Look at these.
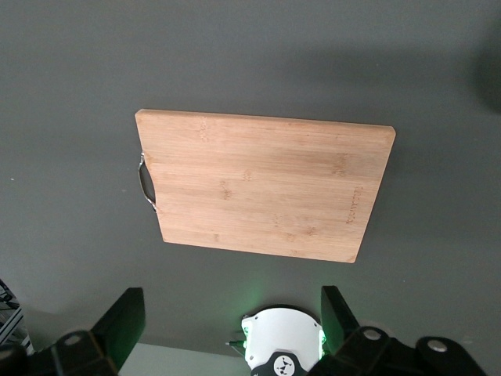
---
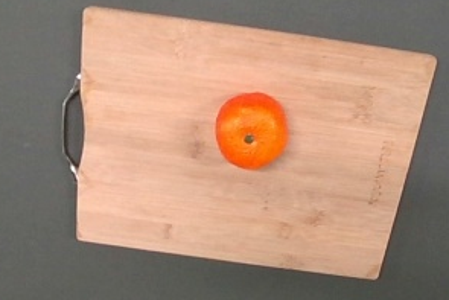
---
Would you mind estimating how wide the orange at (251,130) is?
63 mm
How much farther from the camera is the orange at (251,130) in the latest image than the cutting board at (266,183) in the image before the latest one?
92 mm
